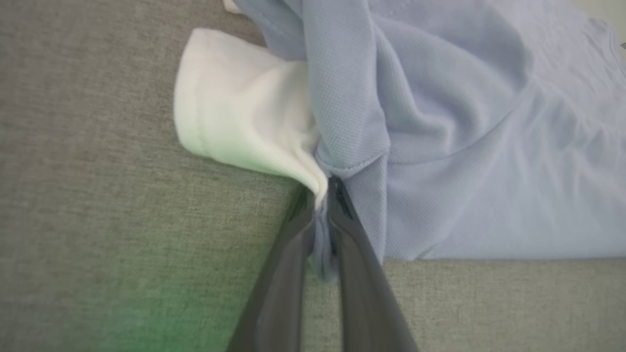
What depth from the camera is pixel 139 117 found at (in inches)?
3.27

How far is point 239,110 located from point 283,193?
0.035m

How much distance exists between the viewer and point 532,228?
12.4cm

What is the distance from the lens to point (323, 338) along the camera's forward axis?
0.286 ft

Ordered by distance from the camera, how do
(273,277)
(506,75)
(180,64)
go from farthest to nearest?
(506,75), (180,64), (273,277)

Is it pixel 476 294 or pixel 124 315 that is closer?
pixel 124 315

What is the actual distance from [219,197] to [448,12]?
0.126 meters

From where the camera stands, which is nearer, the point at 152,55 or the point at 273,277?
the point at 273,277

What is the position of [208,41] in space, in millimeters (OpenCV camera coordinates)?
(-40, -48, 91)

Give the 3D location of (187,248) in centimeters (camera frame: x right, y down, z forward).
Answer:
(-4.3, 2.8, 8.0)

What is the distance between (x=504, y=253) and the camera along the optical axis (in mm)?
117

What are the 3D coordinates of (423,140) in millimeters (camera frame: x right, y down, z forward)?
(45, -11, 97)

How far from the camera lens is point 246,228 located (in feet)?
0.283

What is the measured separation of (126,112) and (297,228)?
7.3 centimetres

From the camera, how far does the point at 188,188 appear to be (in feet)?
0.274

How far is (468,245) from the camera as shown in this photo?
4.29 inches

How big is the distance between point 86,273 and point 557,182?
0.229 m

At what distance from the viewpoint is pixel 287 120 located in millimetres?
90

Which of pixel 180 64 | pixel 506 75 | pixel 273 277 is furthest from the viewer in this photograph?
pixel 506 75

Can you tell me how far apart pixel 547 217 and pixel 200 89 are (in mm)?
185

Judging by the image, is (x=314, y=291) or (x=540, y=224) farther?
(x=540, y=224)

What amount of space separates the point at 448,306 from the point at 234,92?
0.126m

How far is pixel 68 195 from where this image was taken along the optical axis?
7.4 cm
